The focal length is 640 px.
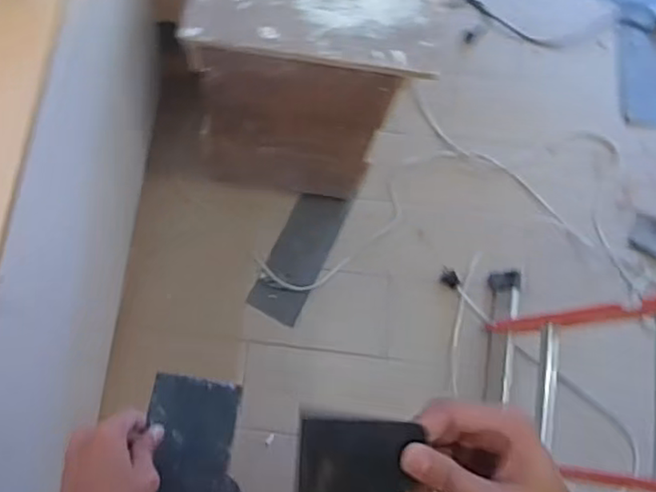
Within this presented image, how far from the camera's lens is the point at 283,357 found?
5.176 feet

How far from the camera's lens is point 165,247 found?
1.53 meters

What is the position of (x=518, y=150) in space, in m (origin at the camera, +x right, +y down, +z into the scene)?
(0.525, -0.277, 1.950)

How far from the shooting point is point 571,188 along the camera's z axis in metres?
1.88

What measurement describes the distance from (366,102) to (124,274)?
2.266ft

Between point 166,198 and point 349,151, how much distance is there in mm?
461

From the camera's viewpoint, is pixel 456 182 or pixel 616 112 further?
pixel 616 112

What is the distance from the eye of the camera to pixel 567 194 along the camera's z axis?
1872mm

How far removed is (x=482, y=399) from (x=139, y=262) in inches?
34.12

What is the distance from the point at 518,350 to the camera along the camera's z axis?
156.6 centimetres

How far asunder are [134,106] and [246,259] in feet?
1.54

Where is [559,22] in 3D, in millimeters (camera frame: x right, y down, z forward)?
(663, -665, 2014)

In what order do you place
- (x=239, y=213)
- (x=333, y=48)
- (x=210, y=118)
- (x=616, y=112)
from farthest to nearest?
1. (x=616, y=112)
2. (x=239, y=213)
3. (x=210, y=118)
4. (x=333, y=48)

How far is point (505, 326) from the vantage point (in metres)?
1.61

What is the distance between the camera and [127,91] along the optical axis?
1.43 meters

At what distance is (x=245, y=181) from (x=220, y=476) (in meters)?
1.07

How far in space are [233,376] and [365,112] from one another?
0.68 m

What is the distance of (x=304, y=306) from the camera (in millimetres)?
1622

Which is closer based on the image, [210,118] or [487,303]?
[210,118]

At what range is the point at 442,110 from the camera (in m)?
1.97

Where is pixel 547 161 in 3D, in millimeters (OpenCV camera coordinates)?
(592, -241, 1912)

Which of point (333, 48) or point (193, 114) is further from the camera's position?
point (193, 114)

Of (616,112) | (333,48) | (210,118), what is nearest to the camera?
(333,48)
